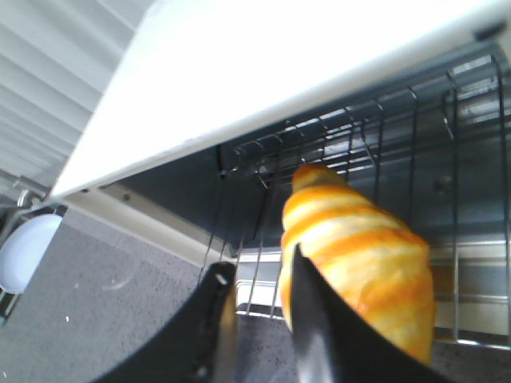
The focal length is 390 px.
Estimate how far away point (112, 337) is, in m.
0.519
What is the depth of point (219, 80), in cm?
16.1
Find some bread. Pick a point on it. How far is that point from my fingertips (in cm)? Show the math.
Where the fingertips would meet: at (263, 290), depth ≈ 11.7 cm
Bread: at (366, 253), depth ≈ 17.4 cm
Forward = object depth - fingertip depth = 17.4 - 11.7 = 5.7 cm
Right of the fingertips ≈ 4.7 cm
Down from the fingertips ≈ -0.1 cm
Total distance = √(forward² + right² + down²) = √(5.7² + 4.7² + (-0.1)²) = 7.4 cm
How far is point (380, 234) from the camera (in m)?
0.177
